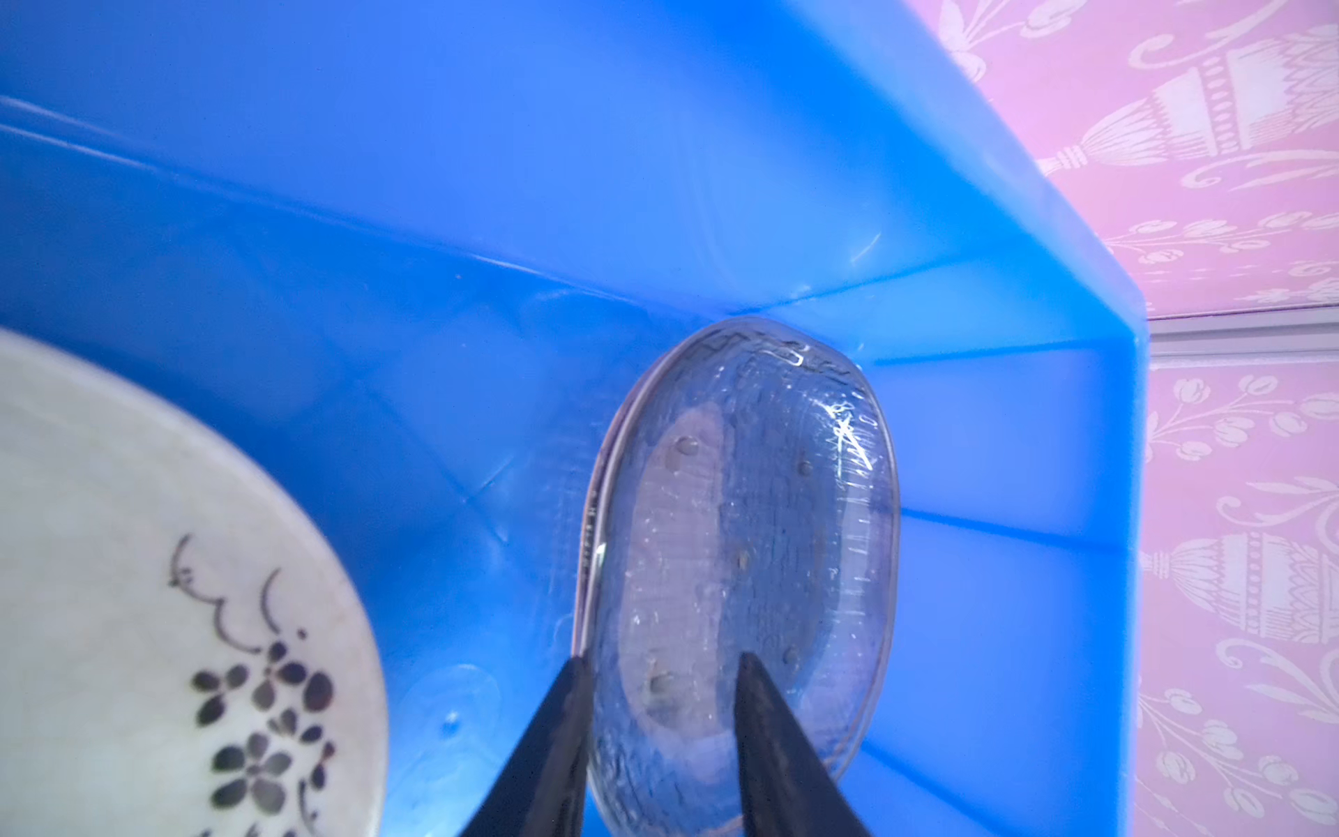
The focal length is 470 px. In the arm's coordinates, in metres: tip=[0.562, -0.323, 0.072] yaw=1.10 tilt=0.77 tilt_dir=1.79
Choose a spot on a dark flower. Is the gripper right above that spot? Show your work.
Dark flower: at (234, 759)
Spot straight below the gripper: (560, 606)
Error right in the image ≈ -0.066 m
Error up in the image ≈ -0.007 m
Image right, in the arm's axes = (cos(yaw), sin(yaw)) = (cos(1.10), sin(1.10)) = (0.454, 0.891)
Image up, in the arm's axes = (-sin(yaw), cos(yaw)) = (-0.891, 0.454)
Move = error right × image right + error up × image up = -0.066 × (0.454, 0.891) + (-0.007) × (-0.891, 0.454) = (-0.024, -0.062) m
Goal = tip + move = (0.562, -0.323) + (-0.024, -0.062) = (0.538, -0.385) m
Distance to move = √((-0.024)² + (-0.062)²) = 0.066 m
Lined up (within 0.02 m)? 0.066 ≥ 0.02, so no
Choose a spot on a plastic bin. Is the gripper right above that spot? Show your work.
Plastic bin: at (388, 291)
Spot straight below the gripper: (560, 606)
Error right in the image ≈ -0.042 m
Error up in the image ≈ 0.075 m
Image right, in the arm's axes = (cos(yaw), sin(yaw)) = (cos(1.10), sin(1.10)) = (0.454, 0.891)
Image up, in the arm's axes = (-sin(yaw), cos(yaw)) = (-0.891, 0.454)
Move = error right × image right + error up × image up = -0.042 × (0.454, 0.891) + 0.075 × (-0.891, 0.454) = (-0.086, -0.003) m
Goal = tip + move = (0.562, -0.323) + (-0.086, -0.003) = (0.476, -0.326) m
Distance to move = √((-0.086)² + (-0.003)²) = 0.086 m
Lined up (within 0.02 m)? 0.086 ≥ 0.02, so no
